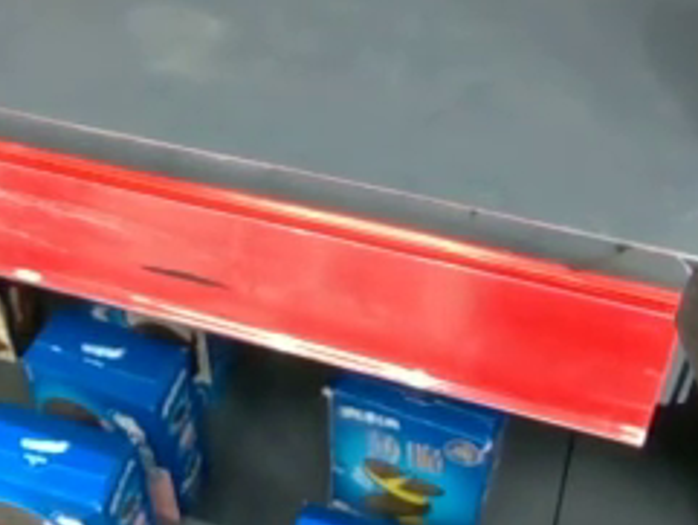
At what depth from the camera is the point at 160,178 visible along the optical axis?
26.1 cm

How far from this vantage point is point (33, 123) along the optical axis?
27.4cm

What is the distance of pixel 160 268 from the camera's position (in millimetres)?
267

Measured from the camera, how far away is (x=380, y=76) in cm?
28.6

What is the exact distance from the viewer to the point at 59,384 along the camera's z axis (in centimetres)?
58.2

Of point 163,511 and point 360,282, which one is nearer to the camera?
point 360,282

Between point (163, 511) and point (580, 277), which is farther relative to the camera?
point (163, 511)

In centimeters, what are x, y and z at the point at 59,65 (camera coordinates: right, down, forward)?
(-9.1, -6.1, 29.2)

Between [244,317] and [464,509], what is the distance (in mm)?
355

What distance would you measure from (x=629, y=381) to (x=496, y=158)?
2.67 inches

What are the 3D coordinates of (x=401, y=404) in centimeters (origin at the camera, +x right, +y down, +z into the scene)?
(2.8, 8.1, 54.1)

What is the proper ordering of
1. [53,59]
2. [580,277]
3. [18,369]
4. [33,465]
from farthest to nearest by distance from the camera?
1. [18,369]
2. [33,465]
3. [53,59]
4. [580,277]

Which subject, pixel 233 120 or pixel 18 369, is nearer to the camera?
pixel 233 120

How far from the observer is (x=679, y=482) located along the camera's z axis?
649 mm

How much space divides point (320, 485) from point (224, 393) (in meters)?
0.10

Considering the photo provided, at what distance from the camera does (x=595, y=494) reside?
64.3cm

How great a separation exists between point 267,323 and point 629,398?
9.7 cm

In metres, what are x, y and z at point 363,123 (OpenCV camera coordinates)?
(0.003, -0.039, 0.271)

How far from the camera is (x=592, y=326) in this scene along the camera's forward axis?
0.24 m

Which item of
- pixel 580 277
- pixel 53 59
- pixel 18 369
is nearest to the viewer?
pixel 580 277

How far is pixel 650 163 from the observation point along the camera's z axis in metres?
0.26

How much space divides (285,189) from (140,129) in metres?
0.05

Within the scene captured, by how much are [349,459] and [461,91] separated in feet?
1.14
